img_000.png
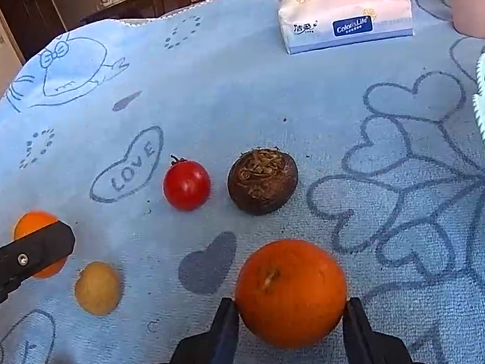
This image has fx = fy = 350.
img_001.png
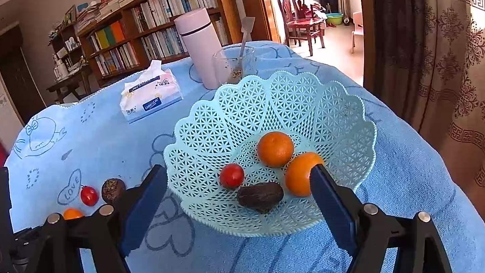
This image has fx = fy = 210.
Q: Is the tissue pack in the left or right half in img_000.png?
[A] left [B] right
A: [B] right
